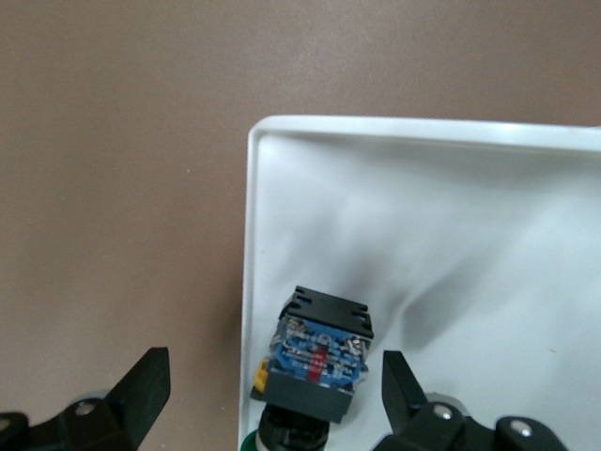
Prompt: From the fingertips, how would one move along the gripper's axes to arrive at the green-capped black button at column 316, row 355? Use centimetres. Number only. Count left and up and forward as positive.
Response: [-1.6, 1.0, -1.8]

